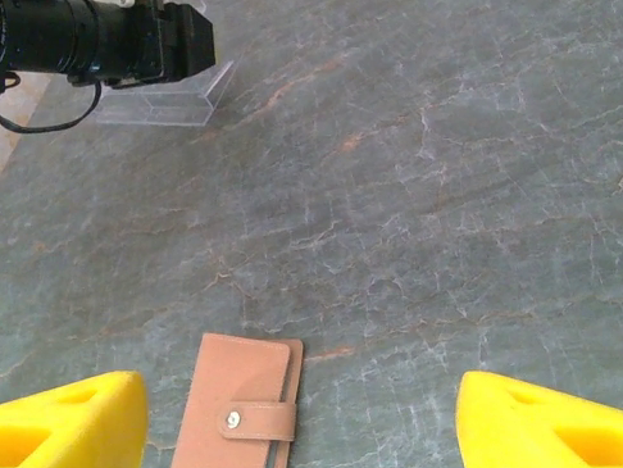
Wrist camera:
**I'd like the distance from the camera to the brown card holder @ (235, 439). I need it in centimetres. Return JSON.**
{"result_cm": 31.7}

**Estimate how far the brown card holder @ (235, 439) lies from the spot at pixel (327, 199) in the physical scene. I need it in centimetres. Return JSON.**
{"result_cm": 18.3}

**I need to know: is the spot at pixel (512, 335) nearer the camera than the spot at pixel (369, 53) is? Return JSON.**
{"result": true}

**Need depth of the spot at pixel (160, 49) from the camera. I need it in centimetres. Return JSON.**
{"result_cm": 37.8}

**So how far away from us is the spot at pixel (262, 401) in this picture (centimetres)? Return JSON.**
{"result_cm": 31.9}

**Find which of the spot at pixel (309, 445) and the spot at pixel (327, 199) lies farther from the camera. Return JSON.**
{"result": "spot at pixel (327, 199)"}

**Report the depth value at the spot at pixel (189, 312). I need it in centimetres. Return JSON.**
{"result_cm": 40.7}

